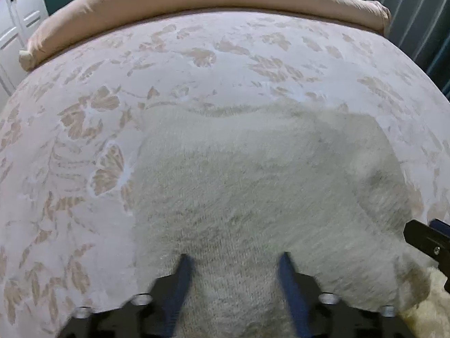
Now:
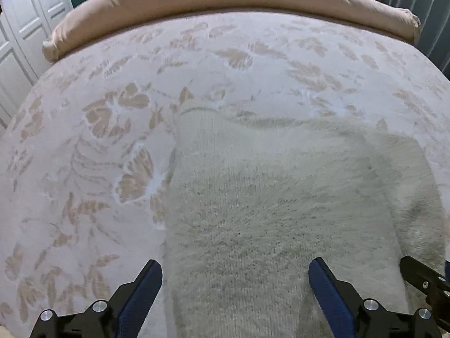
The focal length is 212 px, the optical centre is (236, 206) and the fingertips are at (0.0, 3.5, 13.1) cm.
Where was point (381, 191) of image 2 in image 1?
[334, 161]
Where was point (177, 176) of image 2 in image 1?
[144, 166]
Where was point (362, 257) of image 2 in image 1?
[319, 221]
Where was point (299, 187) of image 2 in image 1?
[246, 162]
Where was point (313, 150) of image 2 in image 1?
[264, 129]
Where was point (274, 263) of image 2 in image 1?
[227, 228]
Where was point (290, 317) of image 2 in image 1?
[247, 279]
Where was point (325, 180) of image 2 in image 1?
[275, 152]
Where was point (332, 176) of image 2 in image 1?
[282, 149]
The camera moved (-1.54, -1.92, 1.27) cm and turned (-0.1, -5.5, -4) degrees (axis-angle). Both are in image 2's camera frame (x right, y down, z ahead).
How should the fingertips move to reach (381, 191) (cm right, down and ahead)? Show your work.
Same point in image 1: (334, 161)
Lens distortion: significant, but it mostly cancels in the depth
Without the rotation = (334, 161) rotated by (0.1, 5.5, 4) degrees = (363, 166)
Shift in y = 166 − 191 = -25 px
Pixels from centre = 166 − 206 = -40 px
Depth = (focal length × move down − pixels from centre × move ahead) ÷ shift = (212 × (-1.92) − (-40) × 1.27) ÷ (-25) = (-407.04 − (-50.8)) ÷ (-25) = -356.24 ÷ (-25) = 14.2 cm
Right of the camera ≈ 11.8 cm
Down from the camera ≈ -1.2 cm
Offset = (right, down, depth) − fingertips = (11.8, -1.2, 14.2) − (0.0, 3.5, 13.1) = (11.8, -4.7, 1.1) cm
Between the fingers? no
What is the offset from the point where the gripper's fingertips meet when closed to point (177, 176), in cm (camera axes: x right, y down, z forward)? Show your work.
Same point in image 1: (144, 166)
Lens distortion: too large to triangulate
Depth ≈ 14.8 cm
Right of the camera ≈ -4.3 cm
Down from the camera ≈ -2.2 cm
Offset = (right, down, depth) − fingertips = (-4.3, -2.2, 14.8) − (0.0, 3.5, 13.1) = (-4.3, -5.7, 1.7) cm
Between the fingers? no
